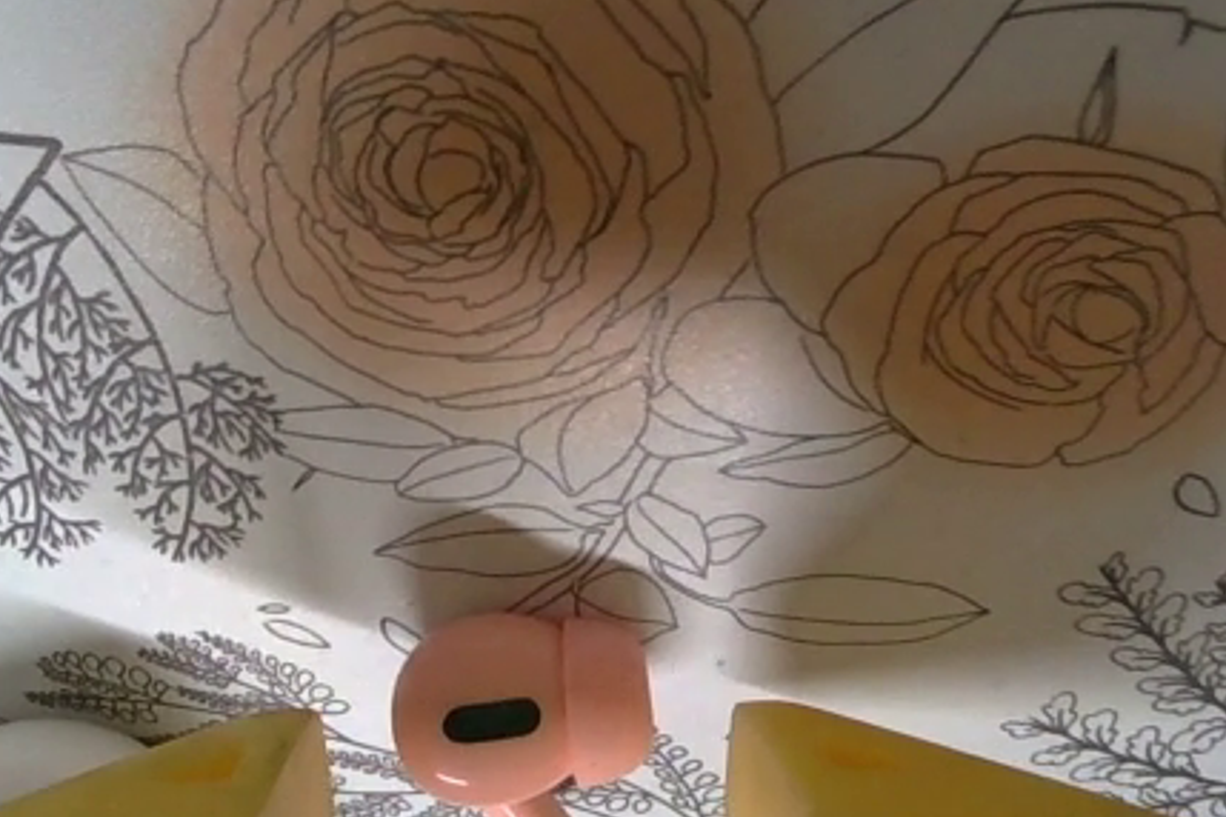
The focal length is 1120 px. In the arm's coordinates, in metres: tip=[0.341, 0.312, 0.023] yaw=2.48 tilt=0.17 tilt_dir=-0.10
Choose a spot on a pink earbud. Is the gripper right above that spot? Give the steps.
Pink earbud: pixel (510, 721)
Spot straight below the gripper: (528, 755)
Error right in the image: about -0.002 m
Error up in the image: about 0.004 m
Image right, in the arm's axes = (cos(yaw), sin(yaw)) = (cos(2.48), sin(2.48)) = (-0.789, 0.614)
Image up, in the arm's axes = (-sin(yaw), cos(yaw)) = (-0.614, -0.789)
Move = error right * image right + error up * image up = -0.002 * (-0.789, 0.614) + 0.004 * (-0.614, -0.789) = (-0.001, -0.004) m
New position = tip + move = (0.341, 0.312) + (-0.001, -0.004) = (0.340, 0.308) m
Length of the move = sqrt((-0.001)^2 + (-0.004)^2) = 0.004 m
Lined up (within 0.02 m)? 0.004 < 0.02, so yes
